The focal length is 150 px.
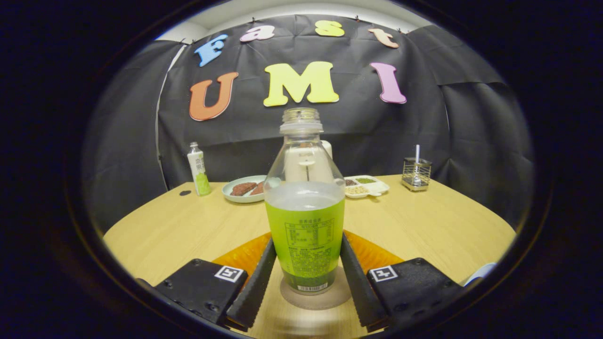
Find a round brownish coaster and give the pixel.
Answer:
(325,301)

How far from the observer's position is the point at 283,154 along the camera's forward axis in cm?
11.2

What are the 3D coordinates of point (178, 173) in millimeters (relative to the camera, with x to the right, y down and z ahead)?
(-732, 9, 640)

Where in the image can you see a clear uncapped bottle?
[305,206]

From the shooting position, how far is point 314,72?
0.561m

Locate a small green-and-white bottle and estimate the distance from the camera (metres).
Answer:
(198, 170), 0.421 metres

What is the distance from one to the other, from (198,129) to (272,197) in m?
0.758

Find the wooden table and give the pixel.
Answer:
(424, 230)

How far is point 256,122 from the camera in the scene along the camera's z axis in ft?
1.977

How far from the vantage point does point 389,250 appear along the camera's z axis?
0.175 metres

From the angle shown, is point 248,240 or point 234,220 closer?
point 248,240

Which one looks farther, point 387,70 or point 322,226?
point 387,70

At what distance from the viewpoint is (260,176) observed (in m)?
0.552

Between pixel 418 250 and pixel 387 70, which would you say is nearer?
pixel 418 250

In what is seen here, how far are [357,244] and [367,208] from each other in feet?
0.757

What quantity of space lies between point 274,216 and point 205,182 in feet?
1.568

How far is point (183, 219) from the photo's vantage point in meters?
0.283

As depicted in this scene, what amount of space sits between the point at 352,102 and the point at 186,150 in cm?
86.4

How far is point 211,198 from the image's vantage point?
42.0cm

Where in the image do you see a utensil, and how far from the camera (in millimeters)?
[416,173], 382 millimeters

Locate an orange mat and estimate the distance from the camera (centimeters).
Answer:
[377,254], 9.1 centimeters

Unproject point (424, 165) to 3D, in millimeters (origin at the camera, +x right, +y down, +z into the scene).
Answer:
(342, -24, 339)

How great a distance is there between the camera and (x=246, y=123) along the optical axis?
1.973 ft
